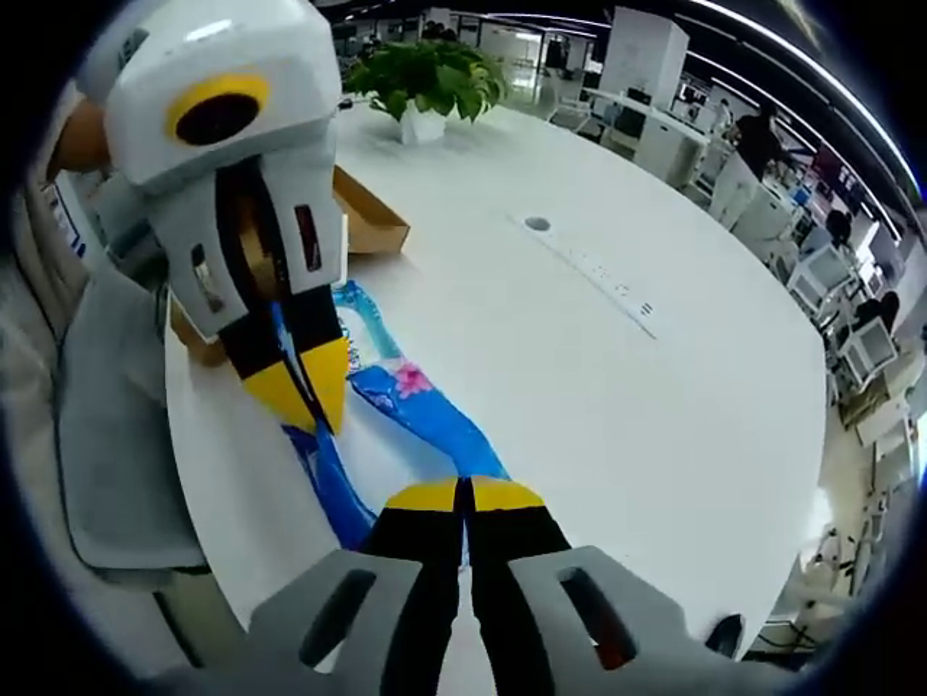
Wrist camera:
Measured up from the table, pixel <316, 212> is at 8 inches.
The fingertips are 5 inches off the table.
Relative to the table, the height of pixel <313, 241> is 8 inches.
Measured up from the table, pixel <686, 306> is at 0 inches.
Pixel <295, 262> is 8 inches above the table.
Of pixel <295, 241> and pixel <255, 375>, pixel <295, 241> is higher.
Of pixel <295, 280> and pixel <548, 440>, pixel <548, 440> is lower.
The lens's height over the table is 10 inches.
